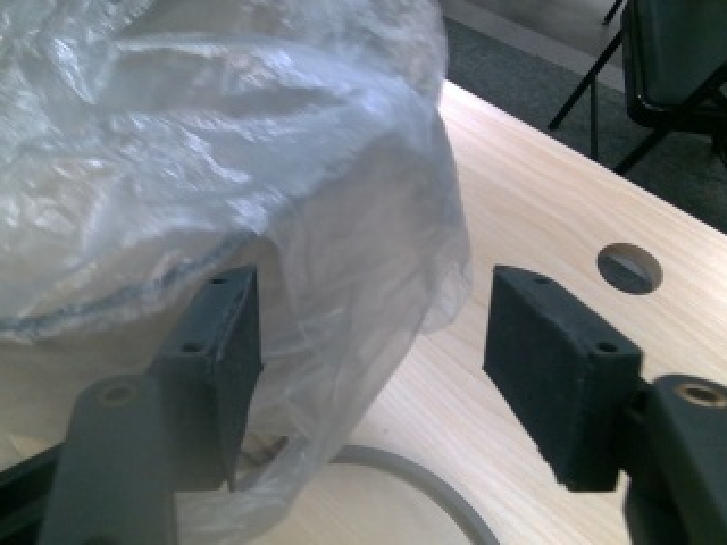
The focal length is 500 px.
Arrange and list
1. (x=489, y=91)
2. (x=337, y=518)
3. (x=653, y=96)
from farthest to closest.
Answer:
1. (x=489, y=91)
2. (x=653, y=96)
3. (x=337, y=518)

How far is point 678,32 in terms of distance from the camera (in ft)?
3.211

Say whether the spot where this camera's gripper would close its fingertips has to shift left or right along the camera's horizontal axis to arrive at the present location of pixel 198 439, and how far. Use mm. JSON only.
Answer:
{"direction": "left", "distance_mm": 24}

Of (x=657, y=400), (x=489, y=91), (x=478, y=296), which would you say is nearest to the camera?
(x=657, y=400)

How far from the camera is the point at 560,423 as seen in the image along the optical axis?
81mm

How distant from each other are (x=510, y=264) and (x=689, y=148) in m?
1.277

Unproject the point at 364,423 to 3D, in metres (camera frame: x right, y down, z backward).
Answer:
(0.000, 0.104, -0.341)

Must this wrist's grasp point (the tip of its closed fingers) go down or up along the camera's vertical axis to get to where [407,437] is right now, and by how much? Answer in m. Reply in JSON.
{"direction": "down", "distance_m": 0.105}

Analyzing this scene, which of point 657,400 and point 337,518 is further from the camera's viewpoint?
point 337,518

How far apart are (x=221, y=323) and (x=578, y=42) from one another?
1903mm

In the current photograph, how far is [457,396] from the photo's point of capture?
13.87 inches

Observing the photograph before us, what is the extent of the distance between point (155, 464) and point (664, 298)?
43.0cm

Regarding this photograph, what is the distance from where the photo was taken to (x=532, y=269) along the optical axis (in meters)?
0.411

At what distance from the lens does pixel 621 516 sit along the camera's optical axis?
0.312 meters

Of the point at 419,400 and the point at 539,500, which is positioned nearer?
the point at 539,500

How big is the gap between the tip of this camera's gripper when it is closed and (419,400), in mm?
255

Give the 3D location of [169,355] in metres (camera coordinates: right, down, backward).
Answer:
(-0.026, 0.011, -0.065)

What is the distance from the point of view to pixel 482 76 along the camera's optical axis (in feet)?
5.179

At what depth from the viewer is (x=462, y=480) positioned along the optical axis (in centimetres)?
32.2

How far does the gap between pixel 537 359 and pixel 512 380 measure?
0.011 m

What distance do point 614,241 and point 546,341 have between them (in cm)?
38.7

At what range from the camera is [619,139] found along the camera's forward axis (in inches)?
55.33

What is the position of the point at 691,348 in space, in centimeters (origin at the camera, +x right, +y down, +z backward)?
(23.8, 5.5, -37.3)

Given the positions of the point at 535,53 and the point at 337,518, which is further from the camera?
the point at 535,53

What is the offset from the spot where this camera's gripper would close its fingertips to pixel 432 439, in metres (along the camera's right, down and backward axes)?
(0.045, 0.106, -0.223)

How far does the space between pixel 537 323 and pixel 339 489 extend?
0.270 meters

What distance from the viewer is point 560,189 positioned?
17.96 inches
